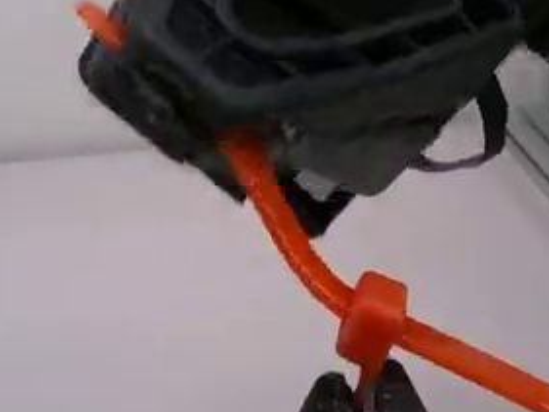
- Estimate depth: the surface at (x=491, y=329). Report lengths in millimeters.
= 594
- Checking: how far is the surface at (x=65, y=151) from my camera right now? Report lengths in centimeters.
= 95.1
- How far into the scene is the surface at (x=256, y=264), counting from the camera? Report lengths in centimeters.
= 70.2
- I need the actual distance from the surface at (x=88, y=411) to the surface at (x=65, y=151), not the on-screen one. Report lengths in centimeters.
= 46.4
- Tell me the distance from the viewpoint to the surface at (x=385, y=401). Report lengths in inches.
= 3.2
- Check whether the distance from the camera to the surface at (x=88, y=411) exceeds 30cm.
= Yep.
